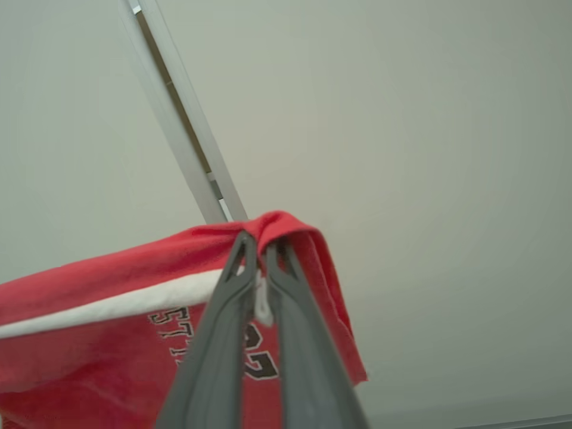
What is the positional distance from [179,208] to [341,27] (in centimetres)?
33.7

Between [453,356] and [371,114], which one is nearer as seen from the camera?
[371,114]

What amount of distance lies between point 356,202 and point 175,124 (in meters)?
0.287

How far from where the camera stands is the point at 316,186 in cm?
42.4

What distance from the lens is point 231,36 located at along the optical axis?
379mm

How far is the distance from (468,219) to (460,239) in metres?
0.029

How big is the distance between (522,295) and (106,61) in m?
0.679

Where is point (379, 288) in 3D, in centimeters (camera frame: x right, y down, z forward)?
(14.0, 11.1, 46.1)

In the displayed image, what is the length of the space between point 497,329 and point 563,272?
0.117 metres

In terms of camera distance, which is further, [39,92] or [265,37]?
[39,92]

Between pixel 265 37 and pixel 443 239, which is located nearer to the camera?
pixel 265 37

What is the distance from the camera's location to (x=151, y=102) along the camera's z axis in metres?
0.413

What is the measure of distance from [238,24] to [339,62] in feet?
0.461

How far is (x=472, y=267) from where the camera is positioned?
426mm

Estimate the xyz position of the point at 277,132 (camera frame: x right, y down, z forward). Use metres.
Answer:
(-0.012, -0.114, 0.411)

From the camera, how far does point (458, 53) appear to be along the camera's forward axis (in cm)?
36.1

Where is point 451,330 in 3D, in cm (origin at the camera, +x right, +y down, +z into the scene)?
(25.0, 17.6, 47.1)

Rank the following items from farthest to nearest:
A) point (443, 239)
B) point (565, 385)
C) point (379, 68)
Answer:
point (565, 385)
point (443, 239)
point (379, 68)

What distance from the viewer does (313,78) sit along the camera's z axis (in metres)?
0.384

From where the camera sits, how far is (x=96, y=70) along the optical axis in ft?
1.330

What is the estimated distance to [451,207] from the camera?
0.404 meters

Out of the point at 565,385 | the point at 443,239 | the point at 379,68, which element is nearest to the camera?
the point at 379,68

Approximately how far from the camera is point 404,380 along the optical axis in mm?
519
